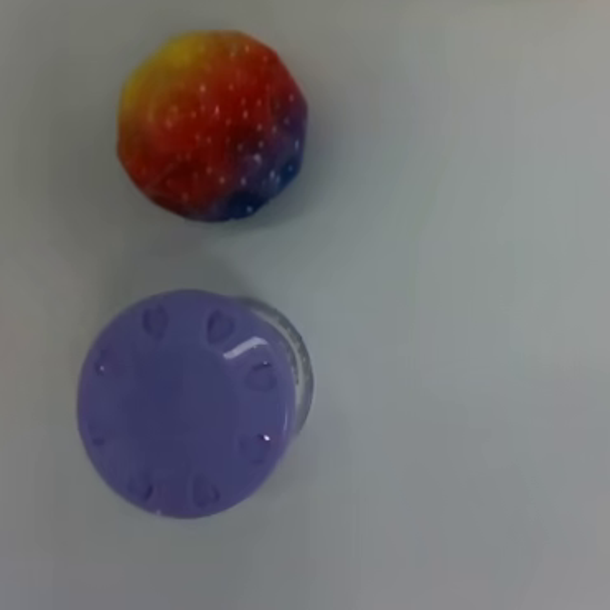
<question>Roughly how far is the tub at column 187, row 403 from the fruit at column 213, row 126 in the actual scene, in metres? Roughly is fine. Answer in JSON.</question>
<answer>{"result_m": 0.10}</answer>
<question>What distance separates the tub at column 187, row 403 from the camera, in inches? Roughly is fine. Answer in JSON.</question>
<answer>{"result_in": 13}</answer>
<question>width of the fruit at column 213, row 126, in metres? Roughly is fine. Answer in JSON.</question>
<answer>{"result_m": 0.07}</answer>
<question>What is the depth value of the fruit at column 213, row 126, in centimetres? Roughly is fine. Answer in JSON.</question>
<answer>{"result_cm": 34}</answer>
